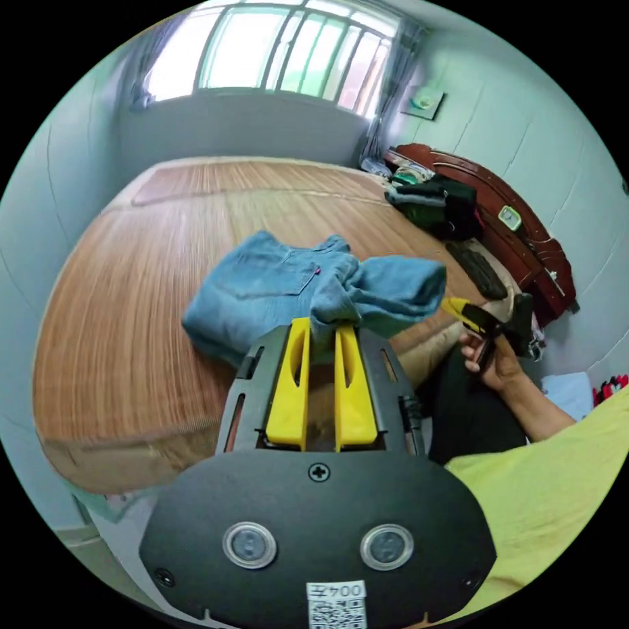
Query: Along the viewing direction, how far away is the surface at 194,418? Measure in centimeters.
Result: Roughly 19.2 centimeters.
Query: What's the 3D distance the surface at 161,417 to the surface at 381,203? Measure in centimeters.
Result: Roughly 120.0 centimeters.
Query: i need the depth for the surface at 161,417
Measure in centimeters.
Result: Roughly 17.9 centimeters.
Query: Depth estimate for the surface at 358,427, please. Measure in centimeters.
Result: Roughly 6.2 centimeters.
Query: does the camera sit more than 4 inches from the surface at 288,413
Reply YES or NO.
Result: NO.
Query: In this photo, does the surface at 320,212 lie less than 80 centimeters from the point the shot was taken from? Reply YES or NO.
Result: YES.
